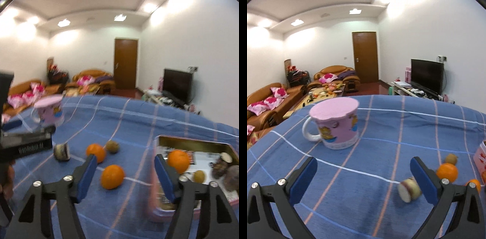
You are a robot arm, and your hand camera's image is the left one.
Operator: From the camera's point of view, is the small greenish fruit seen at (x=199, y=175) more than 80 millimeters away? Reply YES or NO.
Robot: YES.
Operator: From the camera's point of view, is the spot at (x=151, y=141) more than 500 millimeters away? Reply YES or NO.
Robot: NO.
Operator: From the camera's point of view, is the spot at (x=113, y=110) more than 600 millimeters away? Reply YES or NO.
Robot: NO.
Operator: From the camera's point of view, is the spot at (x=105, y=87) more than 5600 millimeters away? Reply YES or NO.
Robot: NO.
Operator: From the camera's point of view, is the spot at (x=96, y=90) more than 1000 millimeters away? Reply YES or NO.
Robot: YES.
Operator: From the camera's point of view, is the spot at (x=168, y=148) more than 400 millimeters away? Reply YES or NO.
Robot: NO.
